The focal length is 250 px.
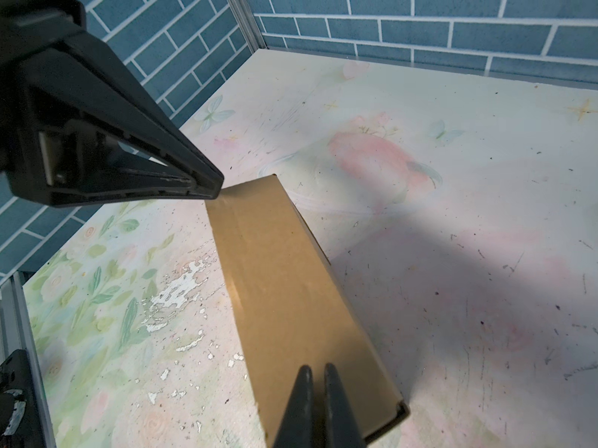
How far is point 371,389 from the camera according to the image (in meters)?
0.093

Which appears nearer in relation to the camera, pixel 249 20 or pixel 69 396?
pixel 69 396

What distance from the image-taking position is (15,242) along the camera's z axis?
21.08 inches

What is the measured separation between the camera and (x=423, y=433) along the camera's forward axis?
0.197 meters

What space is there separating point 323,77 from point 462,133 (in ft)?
0.948

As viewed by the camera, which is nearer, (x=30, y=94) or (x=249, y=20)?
(x=30, y=94)

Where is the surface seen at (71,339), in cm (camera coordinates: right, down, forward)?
(-34.5, 16.6, 40.1)

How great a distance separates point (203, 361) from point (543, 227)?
39.4cm

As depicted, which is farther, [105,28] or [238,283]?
[105,28]

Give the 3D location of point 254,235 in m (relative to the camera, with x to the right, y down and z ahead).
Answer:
(-0.025, 0.007, 0.145)

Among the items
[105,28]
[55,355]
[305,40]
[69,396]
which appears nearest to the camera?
[69,396]

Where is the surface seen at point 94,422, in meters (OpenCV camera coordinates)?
(-0.250, 0.227, 0.317)

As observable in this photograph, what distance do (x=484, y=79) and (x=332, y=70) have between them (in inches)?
10.30

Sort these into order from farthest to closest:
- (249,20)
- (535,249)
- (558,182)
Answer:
(249,20) > (558,182) > (535,249)

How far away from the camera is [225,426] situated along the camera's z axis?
0.257 meters

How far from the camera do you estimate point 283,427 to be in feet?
0.213

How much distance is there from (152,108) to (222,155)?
381 mm

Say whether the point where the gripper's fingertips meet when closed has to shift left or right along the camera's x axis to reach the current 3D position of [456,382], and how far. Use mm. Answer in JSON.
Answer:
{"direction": "right", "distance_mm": 131}

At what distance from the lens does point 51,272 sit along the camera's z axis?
511 millimetres

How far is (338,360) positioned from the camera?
3.95 inches

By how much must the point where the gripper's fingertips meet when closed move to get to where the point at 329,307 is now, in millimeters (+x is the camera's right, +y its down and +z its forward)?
(10, -18, 22)

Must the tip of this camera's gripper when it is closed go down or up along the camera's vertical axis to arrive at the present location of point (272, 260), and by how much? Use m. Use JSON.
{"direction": "up", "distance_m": 0.036}

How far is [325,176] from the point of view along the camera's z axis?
0.375 m

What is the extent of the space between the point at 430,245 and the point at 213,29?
0.680 metres

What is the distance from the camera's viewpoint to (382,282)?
0.270 meters

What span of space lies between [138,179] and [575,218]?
0.368 m

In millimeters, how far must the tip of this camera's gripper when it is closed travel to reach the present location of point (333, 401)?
21
